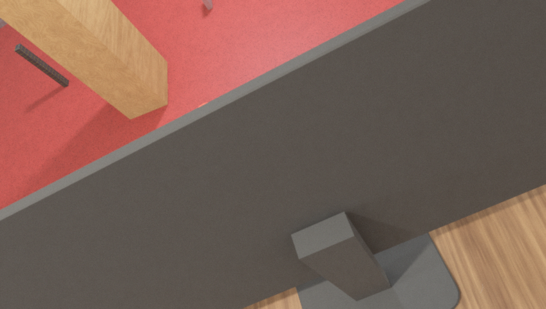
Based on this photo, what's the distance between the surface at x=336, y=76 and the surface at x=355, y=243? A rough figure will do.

20 cm.

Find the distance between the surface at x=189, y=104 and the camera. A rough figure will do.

210 cm.

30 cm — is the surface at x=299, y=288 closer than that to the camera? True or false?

False.

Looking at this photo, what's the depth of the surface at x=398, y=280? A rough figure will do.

58 cm.

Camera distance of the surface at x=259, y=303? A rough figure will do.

65 cm.

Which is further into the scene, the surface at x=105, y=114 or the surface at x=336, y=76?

The surface at x=105, y=114.

